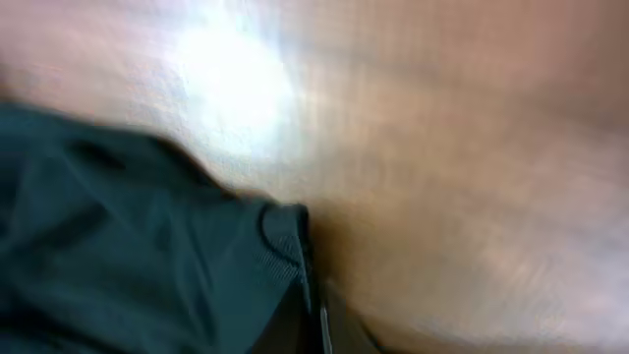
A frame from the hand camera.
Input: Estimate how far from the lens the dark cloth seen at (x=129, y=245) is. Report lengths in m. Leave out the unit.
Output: 0.198
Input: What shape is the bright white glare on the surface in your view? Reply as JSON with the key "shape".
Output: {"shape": "roughly oval"}
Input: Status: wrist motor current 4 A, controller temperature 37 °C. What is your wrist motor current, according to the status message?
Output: 4 A
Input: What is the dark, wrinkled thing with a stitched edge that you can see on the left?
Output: A piece of dark fabric
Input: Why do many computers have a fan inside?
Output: A fan moves air over the hot parts to keep them from overheating.
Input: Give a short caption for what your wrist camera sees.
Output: Dark cloth on a shiny wooden-looking surface
